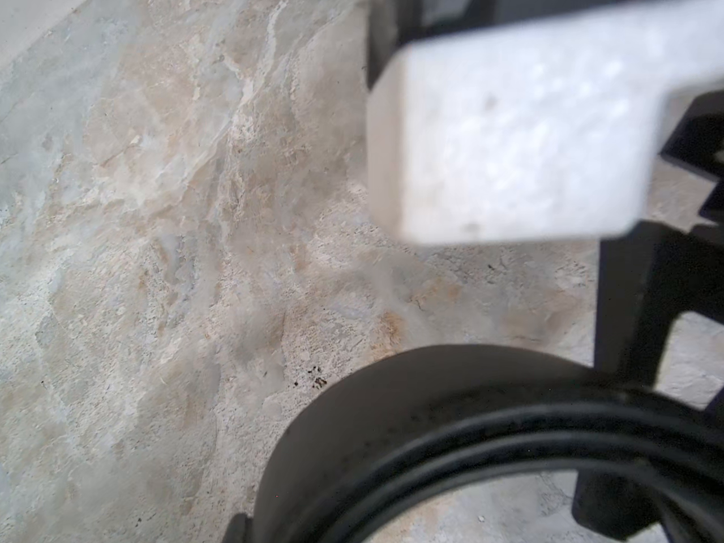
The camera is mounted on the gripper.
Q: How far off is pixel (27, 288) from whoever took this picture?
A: Around 8.4 in.
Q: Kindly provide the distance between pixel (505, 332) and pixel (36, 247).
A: Looks like 11.5 in.
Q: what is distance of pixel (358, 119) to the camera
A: 9.5 in, roughly.
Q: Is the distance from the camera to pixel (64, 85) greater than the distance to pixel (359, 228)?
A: yes
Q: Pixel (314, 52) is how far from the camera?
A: I'd say 10.4 in.
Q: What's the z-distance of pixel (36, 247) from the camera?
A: That's 8.8 in.
